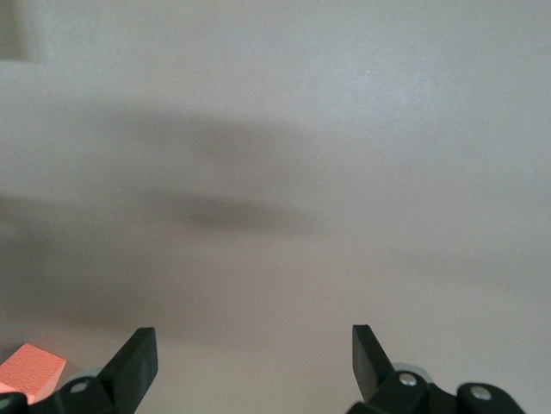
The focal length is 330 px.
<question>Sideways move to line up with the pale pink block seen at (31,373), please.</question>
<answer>left by 30.3 cm</answer>
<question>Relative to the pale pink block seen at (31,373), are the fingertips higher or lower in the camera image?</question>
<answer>higher</answer>
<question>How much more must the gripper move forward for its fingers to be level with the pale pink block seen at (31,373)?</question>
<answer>around 24.4 cm</answer>
